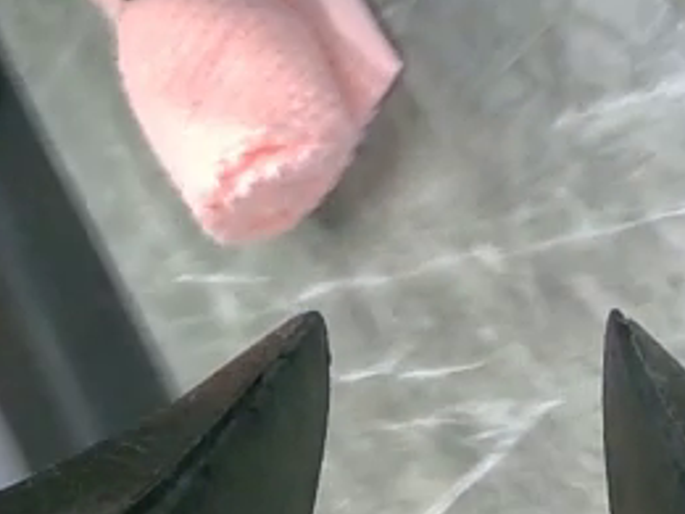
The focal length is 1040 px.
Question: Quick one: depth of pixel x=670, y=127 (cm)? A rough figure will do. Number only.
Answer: 23

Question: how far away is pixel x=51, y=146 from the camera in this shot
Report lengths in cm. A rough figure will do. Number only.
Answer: 44

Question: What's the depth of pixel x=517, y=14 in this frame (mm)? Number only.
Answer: 260

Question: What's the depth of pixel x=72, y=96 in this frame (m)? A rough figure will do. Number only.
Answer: 0.42

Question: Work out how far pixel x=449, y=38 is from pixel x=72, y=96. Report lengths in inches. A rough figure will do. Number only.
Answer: 8

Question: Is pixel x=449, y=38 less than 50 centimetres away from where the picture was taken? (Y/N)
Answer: Y.

